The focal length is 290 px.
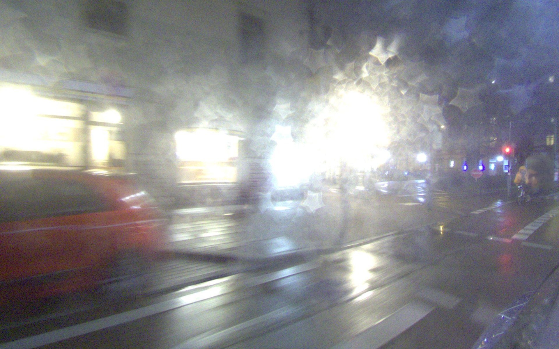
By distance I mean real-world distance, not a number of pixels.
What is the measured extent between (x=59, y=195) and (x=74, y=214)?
28 cm

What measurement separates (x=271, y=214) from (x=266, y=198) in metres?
3.23

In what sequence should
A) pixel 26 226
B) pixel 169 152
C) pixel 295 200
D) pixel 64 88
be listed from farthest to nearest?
pixel 295 200, pixel 169 152, pixel 64 88, pixel 26 226

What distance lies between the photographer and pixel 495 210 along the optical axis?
10346mm

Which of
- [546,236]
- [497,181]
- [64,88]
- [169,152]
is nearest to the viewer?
[546,236]

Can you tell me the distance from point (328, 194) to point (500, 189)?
13.6 metres

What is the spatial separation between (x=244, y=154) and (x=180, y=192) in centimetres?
282

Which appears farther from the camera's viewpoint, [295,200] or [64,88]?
[295,200]

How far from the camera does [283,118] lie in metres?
12.2

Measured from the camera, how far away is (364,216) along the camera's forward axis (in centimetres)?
859

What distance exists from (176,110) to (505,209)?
12.3 meters

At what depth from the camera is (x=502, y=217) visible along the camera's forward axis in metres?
9.04

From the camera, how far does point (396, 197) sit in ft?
46.6

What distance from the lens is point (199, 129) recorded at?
9.30 meters

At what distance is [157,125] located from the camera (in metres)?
9.44

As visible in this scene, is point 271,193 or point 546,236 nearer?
point 546,236

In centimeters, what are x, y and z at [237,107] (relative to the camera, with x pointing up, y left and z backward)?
(233, 147, -1105)

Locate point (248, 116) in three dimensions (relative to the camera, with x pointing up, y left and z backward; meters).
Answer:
(2.06, 1.05, -11.29)

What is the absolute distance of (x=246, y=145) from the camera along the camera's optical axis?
11287 mm

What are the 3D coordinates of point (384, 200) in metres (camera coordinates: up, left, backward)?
(-1.25, -4.81, -12.78)

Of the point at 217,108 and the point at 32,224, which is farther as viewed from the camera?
the point at 217,108

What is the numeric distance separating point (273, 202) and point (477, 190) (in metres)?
15.8

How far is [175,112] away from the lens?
32.0ft
